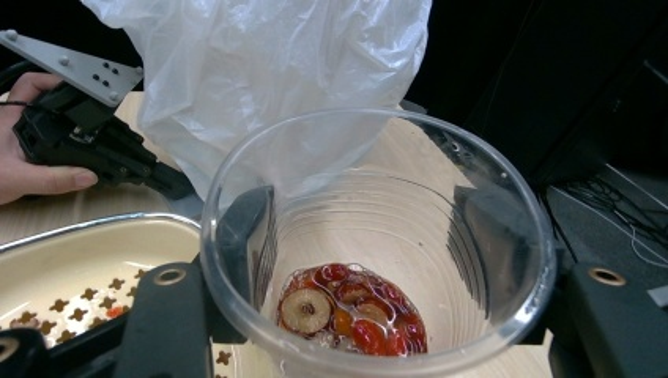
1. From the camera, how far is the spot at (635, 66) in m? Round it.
1.2 m
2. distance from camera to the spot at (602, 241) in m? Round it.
1.6 m
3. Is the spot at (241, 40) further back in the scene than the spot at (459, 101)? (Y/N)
N
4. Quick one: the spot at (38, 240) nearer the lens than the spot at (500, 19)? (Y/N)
Y
